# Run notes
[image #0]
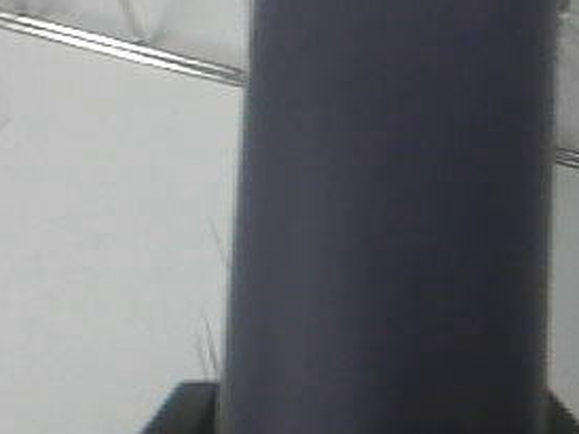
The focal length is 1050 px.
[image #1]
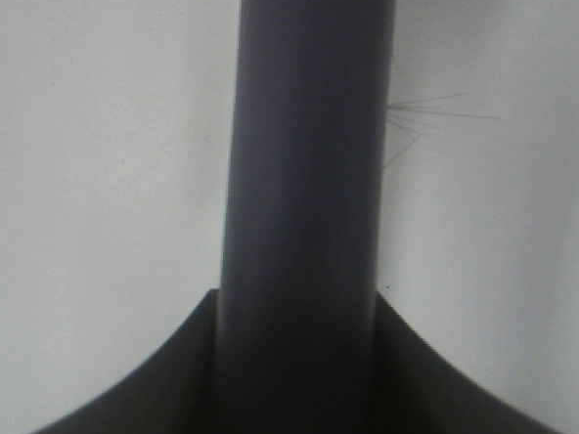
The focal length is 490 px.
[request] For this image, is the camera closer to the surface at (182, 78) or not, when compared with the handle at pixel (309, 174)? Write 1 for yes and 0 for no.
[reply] 0
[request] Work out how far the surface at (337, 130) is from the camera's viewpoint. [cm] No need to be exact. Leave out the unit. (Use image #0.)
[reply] 9
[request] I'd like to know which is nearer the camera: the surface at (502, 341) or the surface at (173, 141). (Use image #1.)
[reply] surface at (173, 141)
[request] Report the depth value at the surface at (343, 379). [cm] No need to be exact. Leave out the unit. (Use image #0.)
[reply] 9
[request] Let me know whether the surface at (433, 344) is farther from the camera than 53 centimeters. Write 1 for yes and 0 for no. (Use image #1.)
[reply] 0
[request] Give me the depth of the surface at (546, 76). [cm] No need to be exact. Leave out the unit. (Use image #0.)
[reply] 10
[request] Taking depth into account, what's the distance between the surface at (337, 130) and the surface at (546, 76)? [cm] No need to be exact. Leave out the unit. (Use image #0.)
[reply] 2
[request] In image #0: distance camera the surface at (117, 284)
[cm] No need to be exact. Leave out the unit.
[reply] 35
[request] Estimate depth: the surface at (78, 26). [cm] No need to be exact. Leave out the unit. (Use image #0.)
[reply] 35
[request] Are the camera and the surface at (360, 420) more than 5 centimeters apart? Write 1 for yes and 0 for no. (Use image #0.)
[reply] 1
